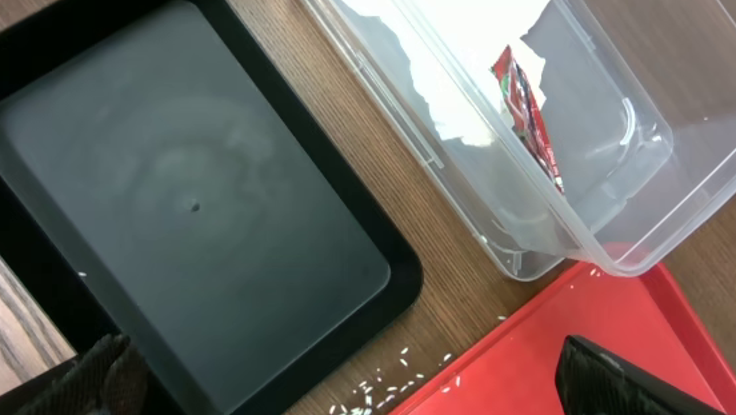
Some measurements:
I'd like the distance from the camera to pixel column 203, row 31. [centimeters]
29 centimeters, roughly.

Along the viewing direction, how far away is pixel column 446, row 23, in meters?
0.33 meters from the camera.

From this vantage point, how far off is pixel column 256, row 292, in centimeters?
Somewhere near 29 centimeters.

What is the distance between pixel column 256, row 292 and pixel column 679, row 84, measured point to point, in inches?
Looks like 13 inches.

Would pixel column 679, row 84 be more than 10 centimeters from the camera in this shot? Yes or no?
Yes

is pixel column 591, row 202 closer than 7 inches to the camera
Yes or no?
No

